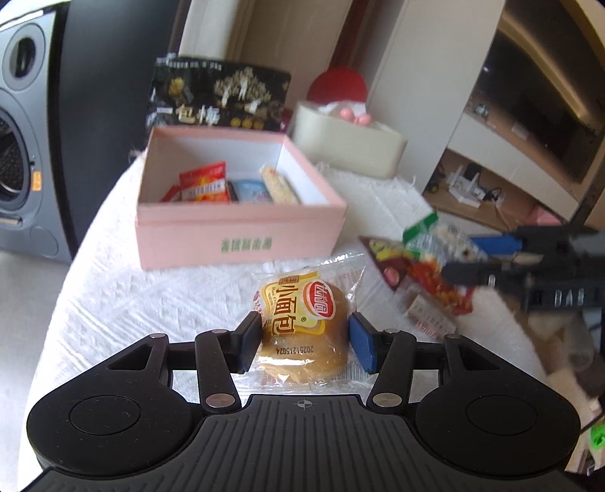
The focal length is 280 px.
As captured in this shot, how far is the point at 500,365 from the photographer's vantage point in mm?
66

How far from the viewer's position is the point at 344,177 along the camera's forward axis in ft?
1.692

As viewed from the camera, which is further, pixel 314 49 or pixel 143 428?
pixel 314 49

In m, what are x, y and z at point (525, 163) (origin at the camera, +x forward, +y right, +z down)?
(1.250, 1.314, -0.516)

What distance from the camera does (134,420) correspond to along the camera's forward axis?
47 mm

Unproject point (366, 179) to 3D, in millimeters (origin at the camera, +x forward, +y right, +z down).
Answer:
(545, 124, -140)

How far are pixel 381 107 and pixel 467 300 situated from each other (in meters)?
0.943

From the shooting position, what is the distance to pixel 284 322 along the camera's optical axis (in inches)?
5.05

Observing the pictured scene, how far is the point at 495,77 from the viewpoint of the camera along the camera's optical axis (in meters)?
1.028

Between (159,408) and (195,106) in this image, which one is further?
(195,106)

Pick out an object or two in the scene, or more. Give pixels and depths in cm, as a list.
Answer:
- red snack packet [203,183]: 31.6 cm
- pale snack bar [280,186]: 35.4 cm
- pink box [242,238]: 25.1 cm
- white tablecloth [113,303]: 19.4 cm
- red sauce-style packet [423,272]: 31.9 cm
- wrapped small bread bun [304,326]: 12.7 cm

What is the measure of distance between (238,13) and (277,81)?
177 millimetres

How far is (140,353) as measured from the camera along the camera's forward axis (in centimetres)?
8.0

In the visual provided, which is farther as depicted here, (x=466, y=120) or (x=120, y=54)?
(x=466, y=120)

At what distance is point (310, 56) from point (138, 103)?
1.835ft

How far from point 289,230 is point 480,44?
127.5 cm

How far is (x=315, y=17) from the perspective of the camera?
0.663 m

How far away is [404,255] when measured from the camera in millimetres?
337
